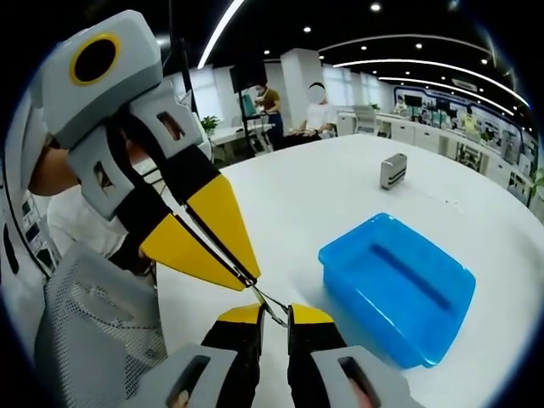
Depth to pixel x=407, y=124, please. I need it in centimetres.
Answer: About 177.9 cm from the camera.
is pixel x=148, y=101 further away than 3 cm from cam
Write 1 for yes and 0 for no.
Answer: 1
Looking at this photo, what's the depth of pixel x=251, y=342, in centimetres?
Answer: The depth is 6.1 cm.
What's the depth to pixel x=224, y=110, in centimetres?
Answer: I'd say 368.8 cm.
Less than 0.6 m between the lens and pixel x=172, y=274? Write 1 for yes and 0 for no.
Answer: 1
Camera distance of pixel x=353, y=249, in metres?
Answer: It's roughly 0.209 m from the lens.
